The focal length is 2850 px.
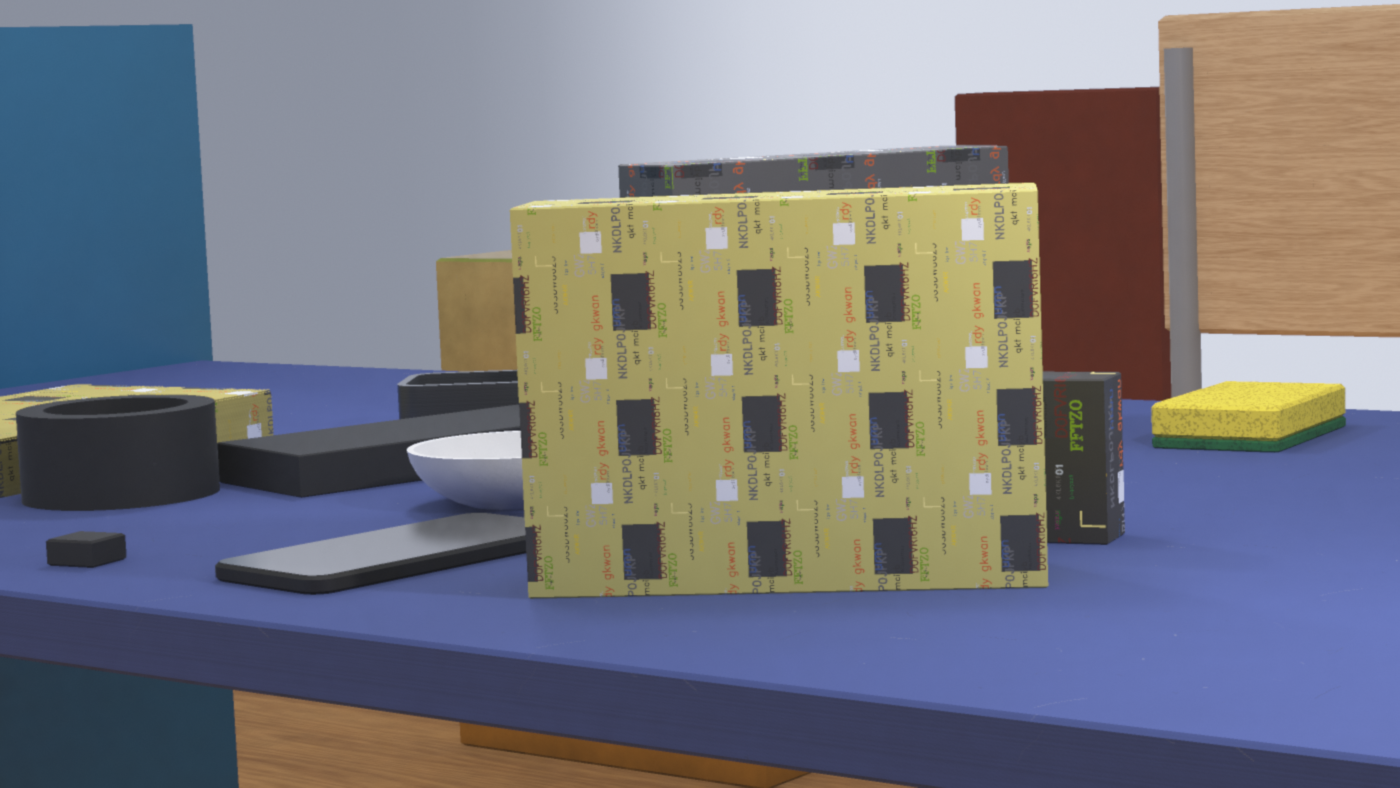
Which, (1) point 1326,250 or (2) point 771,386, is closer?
(2) point 771,386

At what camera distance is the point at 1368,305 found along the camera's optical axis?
8.249 feet

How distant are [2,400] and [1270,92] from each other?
1.273m

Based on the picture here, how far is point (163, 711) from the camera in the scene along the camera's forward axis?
223.7cm

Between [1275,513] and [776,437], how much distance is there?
0.282 metres

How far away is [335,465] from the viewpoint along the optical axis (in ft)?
4.890

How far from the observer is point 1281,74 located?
2536 mm

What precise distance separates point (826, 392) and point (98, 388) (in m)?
0.753

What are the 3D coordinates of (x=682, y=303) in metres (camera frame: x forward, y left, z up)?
(1.145, 0.007, 0.036)

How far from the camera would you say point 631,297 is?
1.147 metres

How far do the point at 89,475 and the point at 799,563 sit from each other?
1.546ft

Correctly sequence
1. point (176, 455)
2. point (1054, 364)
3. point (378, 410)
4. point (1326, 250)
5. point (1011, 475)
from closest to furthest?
1. point (1011, 475)
2. point (176, 455)
3. point (378, 410)
4. point (1326, 250)
5. point (1054, 364)

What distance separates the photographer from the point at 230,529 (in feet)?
4.539

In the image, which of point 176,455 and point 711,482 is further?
point 176,455

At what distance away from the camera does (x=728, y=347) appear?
1.145 meters

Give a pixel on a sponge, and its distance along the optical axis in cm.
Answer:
[1248, 416], 150.1 cm

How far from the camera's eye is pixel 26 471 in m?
1.484

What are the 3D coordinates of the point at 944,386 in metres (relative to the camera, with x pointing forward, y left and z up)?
(1.138, -0.098, 0.003)
